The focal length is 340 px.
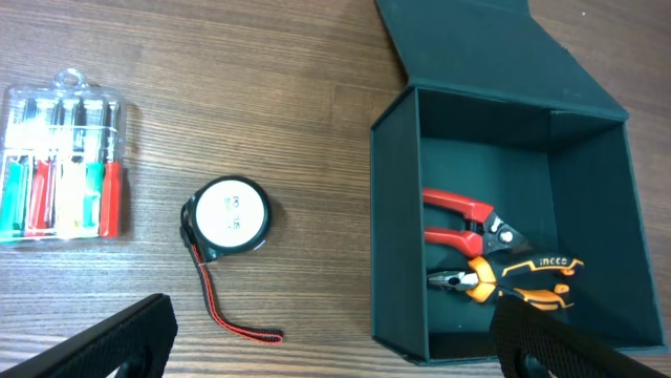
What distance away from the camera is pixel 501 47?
0.307m

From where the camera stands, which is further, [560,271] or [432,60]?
[560,271]

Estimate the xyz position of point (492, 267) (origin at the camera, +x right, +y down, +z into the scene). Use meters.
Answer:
(0.128, 0.063, 0.278)

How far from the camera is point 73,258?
0.753 feet

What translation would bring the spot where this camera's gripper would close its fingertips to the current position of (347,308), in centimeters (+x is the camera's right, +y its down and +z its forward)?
(1.0, 5.9, 17.4)

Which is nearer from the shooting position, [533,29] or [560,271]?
[560,271]

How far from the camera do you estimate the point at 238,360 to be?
24.2 cm

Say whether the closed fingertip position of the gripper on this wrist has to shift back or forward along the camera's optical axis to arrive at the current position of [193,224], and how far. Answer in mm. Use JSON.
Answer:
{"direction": "forward", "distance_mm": 128}

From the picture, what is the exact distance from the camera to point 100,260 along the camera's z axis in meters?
0.233

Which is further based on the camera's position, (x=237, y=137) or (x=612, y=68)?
(x=612, y=68)

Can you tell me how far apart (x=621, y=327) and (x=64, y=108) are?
45.6cm

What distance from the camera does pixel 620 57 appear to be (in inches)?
16.53

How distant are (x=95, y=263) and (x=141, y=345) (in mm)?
194

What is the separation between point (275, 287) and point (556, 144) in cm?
29.3

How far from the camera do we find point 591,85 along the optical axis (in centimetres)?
29.9

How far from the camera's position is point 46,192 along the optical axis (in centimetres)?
22.0

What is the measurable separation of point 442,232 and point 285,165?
14.4 centimetres

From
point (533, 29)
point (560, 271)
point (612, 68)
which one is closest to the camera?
point (560, 271)

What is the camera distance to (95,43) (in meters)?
0.264

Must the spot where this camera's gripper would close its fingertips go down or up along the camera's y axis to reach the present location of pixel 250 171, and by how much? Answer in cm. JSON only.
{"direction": "up", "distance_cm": 4.9}

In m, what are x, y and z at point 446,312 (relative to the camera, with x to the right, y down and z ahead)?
(0.093, 0.103, 0.288)

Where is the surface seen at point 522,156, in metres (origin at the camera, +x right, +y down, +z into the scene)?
(0.190, -0.034, 0.344)

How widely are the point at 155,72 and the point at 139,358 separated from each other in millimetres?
253

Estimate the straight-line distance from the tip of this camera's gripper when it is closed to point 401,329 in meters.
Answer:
0.152

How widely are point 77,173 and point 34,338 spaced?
108mm

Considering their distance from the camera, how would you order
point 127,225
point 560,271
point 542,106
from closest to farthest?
point 127,225
point 542,106
point 560,271

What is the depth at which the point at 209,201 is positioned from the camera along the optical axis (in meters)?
0.226
